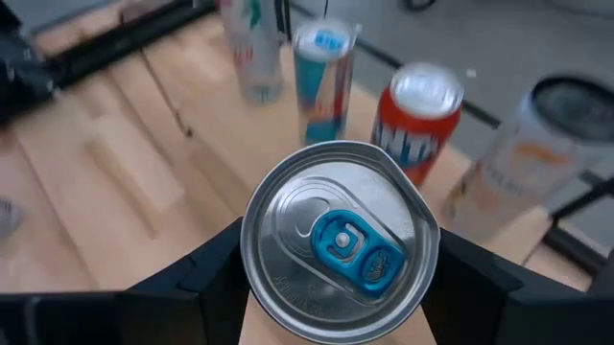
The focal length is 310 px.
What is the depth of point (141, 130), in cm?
45.3
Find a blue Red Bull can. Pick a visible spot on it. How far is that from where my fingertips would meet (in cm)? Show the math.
Where the fingertips would meet: pixel (335, 226), depth ≈ 10.9 cm
Blue Red Bull can: pixel (324, 37), depth ≈ 26.2 cm
Forward = object depth - fingertip depth = 26.2 - 10.9 = 15.3 cm
Right of the fingertips ≈ 0.6 cm
Down from the fingertips ≈ -13.3 cm
Straight-line distance = sqrt(forward^2 + right^2 + down^2) = sqrt(15.3^2 + 0.6^2 + (-13.3)^2) = 20.3 cm
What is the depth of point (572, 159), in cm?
18.2
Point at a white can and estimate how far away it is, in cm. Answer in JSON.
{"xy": [557, 138], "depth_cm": 17.7}
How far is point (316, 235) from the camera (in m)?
0.08
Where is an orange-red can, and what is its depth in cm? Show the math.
Pixel: (418, 109)
Edge pixels: (380, 97), (448, 137)
Size in pixels = sqrt((448 - 380)^2 + (137 - 97)^2) = 79 px
Physical size ≈ 6.2 cm
Distance from the camera = focal length * physical size / size in pixels = 310 * 6.2 / 79 = 24.3 cm
